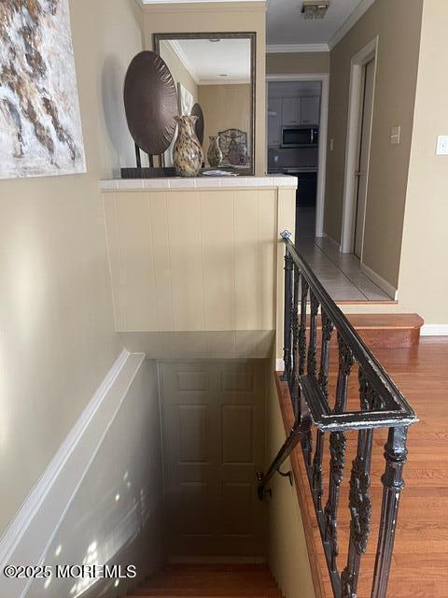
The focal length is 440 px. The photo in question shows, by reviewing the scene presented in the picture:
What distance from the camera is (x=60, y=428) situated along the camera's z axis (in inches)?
70.2

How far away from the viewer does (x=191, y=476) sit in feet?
12.4

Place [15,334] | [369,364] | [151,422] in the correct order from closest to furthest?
[369,364] < [15,334] < [151,422]

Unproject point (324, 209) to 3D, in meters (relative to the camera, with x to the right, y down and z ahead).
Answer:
(1.29, -1.14, 5.66)

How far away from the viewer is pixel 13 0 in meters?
1.35

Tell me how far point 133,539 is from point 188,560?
4.97 ft

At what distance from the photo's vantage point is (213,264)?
246 cm

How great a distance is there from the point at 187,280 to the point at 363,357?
154 cm

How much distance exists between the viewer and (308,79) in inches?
209

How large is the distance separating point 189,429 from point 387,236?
2.18 meters

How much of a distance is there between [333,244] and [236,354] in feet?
9.50

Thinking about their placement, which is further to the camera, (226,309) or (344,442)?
(226,309)

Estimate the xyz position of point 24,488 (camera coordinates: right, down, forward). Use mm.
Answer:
(-674, 640, 1493)

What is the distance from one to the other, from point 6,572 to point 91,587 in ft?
2.66

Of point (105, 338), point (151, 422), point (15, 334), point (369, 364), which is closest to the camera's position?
point (369, 364)

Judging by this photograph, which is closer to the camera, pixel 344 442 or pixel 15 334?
pixel 344 442

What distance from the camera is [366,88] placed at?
4.25m

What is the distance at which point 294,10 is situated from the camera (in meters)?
3.98

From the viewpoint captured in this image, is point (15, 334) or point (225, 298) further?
point (225, 298)

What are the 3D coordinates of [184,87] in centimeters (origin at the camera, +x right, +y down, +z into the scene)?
(-31, -164, 342)

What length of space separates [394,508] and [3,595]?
1.15 meters

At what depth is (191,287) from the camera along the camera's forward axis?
8.23ft

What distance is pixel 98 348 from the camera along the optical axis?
2.25m
